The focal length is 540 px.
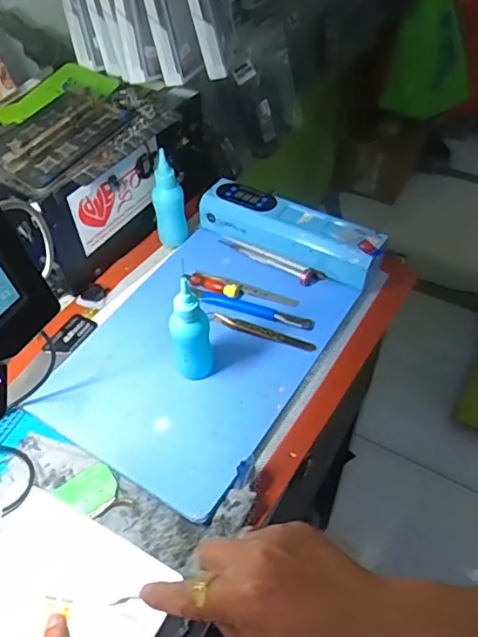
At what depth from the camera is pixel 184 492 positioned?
431 mm

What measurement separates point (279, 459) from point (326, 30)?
90.7 centimetres

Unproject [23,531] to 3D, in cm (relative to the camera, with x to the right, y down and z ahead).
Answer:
(-16.9, 16.7, 41.3)

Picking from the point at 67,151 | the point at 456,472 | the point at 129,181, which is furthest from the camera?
the point at 456,472

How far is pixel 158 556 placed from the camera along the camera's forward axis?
16.17 inches

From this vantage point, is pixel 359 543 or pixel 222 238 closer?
pixel 222 238

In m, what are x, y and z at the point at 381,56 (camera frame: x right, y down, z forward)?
(0.353, -0.650, 1.395)

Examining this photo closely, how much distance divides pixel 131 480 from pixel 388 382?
0.996 m

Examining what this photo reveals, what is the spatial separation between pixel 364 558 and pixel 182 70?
1.211 meters

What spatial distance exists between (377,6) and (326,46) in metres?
0.160

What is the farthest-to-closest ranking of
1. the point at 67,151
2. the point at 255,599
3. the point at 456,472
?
the point at 456,472
the point at 67,151
the point at 255,599

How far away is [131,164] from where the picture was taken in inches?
22.71

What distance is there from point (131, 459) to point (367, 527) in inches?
41.94

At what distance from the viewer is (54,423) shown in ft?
1.582

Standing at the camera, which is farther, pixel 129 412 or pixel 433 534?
pixel 433 534

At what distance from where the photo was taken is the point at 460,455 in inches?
51.35

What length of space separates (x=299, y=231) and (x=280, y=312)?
0.095 meters

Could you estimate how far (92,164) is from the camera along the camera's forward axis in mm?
526

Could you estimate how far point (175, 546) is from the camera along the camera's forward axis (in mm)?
415

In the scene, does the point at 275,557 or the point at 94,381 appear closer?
the point at 275,557

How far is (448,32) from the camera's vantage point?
1419 mm

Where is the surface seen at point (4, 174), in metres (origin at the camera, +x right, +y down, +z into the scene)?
(-0.228, -0.140, 0.519)

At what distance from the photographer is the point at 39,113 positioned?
0.563m
